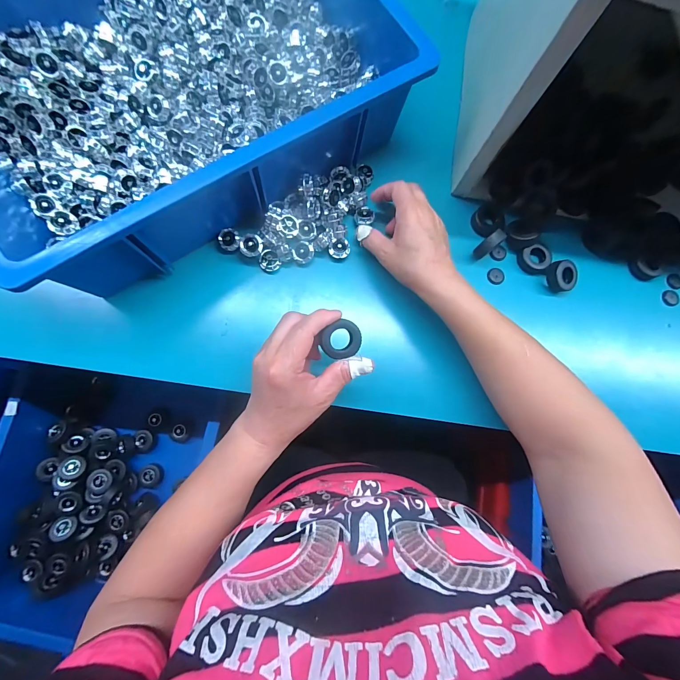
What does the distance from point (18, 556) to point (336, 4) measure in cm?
90.3

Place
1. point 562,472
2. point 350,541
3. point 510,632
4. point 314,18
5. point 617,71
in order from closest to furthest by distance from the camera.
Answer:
point 510,632
point 350,541
point 562,472
point 314,18
point 617,71

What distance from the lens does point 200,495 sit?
0.961ft

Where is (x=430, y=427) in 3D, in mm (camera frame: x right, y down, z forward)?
(149, 145, 530)

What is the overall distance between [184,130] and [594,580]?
1.774 ft

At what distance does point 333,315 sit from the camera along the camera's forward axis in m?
0.28

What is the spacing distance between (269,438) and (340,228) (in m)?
0.24

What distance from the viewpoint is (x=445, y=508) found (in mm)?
281

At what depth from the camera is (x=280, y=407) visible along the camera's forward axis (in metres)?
0.27

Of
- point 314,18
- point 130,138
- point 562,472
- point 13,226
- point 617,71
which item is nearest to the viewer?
point 562,472

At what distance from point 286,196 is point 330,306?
139mm

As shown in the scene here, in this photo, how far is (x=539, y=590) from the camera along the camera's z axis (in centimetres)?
22.1

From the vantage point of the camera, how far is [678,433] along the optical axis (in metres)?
0.39

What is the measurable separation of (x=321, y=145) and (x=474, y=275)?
239 millimetres

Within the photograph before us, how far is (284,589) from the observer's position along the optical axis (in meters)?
0.21

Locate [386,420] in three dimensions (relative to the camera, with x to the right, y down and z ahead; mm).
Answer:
(79, 136, 540)

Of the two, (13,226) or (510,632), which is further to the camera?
(13,226)

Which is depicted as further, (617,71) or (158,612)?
(617,71)

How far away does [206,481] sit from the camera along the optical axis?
0.975 ft

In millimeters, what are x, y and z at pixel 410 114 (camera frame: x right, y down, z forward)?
(107, -343, 488)

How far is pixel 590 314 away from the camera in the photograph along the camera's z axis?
0.40 metres

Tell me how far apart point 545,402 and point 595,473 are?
62 millimetres

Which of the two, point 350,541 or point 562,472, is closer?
point 350,541
